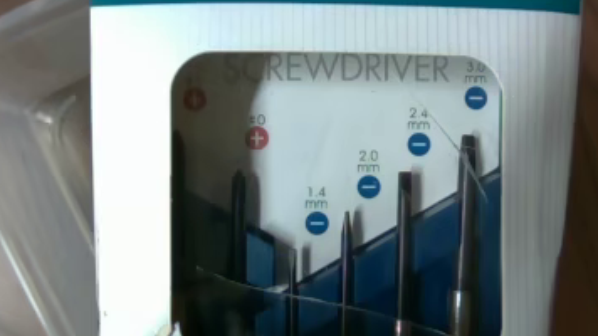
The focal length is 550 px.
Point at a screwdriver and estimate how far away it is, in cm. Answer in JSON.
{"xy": [461, 296], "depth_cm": 8.4}
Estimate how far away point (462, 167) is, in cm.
8.6
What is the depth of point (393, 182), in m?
0.088
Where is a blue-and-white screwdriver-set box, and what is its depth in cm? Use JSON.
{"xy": [335, 47], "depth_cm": 8.2}
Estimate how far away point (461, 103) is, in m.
0.086
